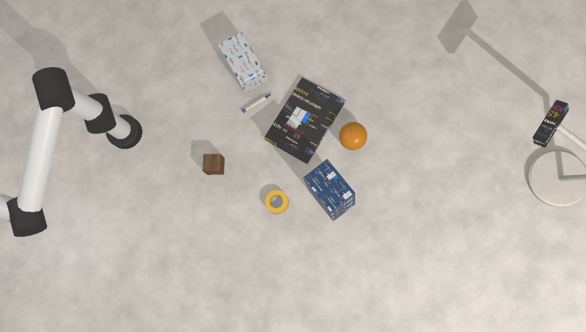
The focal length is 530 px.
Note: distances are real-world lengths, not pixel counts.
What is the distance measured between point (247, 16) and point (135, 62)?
0.322 metres

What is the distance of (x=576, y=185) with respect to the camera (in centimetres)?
119.8

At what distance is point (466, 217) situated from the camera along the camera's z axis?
1.227 metres

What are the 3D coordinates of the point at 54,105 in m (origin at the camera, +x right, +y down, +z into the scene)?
(-0.469, -0.119, 1.039)

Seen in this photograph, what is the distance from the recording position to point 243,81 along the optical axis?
1.292 meters

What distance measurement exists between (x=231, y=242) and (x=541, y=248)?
71.3 cm

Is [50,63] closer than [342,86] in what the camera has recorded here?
No

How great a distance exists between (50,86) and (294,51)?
0.601 meters

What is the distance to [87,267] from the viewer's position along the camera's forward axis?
130.0 centimetres

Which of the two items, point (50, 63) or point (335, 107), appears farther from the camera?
point (50, 63)

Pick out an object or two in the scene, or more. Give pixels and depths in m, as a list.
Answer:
- pen (256,103): 1.338 m
- box (243,62): 1.303 m

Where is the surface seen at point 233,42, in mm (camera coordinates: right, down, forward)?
(-147, -307, 1318)

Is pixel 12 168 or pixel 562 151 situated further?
pixel 12 168

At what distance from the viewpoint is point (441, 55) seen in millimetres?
1321

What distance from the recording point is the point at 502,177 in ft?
4.063

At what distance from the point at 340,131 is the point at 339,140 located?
0.79 inches

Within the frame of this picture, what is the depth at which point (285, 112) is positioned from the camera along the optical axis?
52.00 inches

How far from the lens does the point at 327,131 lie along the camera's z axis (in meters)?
1.309
